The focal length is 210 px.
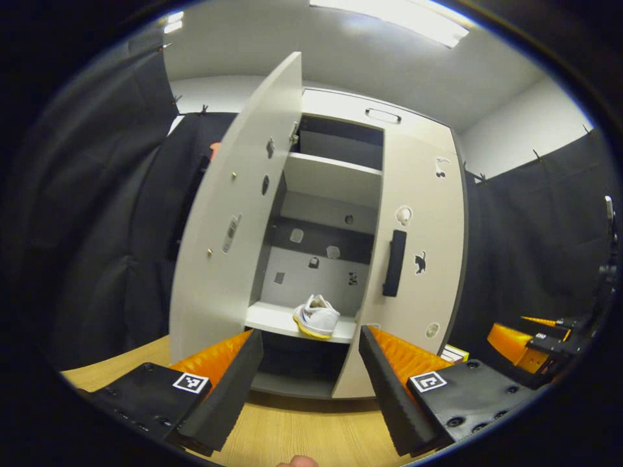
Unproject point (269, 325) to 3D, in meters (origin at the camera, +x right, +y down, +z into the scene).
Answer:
(-0.092, 0.229, 0.410)

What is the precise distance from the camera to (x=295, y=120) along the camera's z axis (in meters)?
0.459

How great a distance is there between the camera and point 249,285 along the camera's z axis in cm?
38.8

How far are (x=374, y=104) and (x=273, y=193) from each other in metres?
0.488

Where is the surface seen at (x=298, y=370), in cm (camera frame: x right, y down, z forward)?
(-4.3, 50.7, 54.1)

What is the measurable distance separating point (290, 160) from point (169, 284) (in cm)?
80.6

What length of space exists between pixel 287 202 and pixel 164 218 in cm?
60.3

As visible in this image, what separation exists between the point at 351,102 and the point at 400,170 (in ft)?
1.048

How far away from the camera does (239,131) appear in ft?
0.639

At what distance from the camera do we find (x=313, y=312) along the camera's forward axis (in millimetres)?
386

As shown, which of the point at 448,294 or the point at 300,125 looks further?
the point at 300,125

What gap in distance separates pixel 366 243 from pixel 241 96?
1430mm

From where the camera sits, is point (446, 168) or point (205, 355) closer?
point (205, 355)

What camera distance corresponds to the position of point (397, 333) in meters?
0.383

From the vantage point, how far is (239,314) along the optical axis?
34.6 centimetres

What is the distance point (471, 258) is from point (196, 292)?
4.003 feet

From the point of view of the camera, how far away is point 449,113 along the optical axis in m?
1.678

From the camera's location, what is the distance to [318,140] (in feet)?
2.109

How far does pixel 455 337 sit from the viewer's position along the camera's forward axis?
842mm

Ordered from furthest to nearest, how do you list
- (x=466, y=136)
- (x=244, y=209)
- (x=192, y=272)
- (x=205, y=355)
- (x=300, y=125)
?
1. (x=466, y=136)
2. (x=300, y=125)
3. (x=244, y=209)
4. (x=192, y=272)
5. (x=205, y=355)

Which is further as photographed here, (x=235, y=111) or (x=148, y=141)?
(x=235, y=111)

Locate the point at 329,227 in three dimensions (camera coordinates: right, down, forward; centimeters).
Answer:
(6.3, -2.5, 72.7)

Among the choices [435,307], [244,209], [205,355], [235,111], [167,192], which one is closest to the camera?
[205,355]
